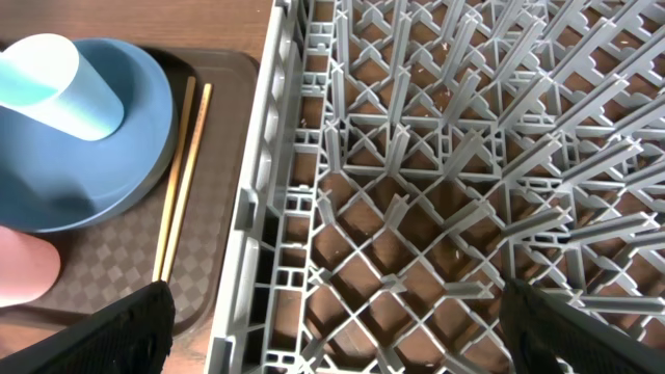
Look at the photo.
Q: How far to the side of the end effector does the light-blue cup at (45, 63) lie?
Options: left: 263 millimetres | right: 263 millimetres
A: left: 263 millimetres
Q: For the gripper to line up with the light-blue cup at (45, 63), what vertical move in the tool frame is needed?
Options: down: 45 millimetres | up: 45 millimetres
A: up: 45 millimetres
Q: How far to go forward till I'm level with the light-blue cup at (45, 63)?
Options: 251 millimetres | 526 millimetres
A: 251 millimetres
